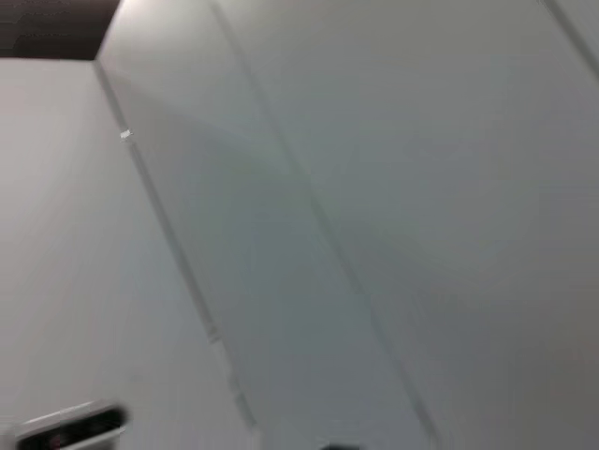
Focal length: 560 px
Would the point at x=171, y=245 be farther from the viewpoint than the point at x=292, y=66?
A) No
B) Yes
B
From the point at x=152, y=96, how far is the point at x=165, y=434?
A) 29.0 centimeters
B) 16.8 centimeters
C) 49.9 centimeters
C
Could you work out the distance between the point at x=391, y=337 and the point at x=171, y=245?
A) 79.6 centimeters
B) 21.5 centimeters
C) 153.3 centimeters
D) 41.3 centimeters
D
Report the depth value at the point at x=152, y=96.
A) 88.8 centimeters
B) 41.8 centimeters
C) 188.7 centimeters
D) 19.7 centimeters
A
